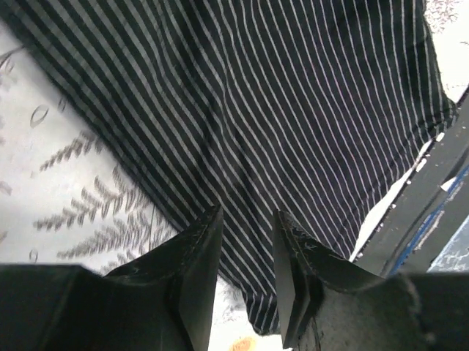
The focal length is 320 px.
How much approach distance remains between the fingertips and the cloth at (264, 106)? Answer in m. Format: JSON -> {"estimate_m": 0.045}
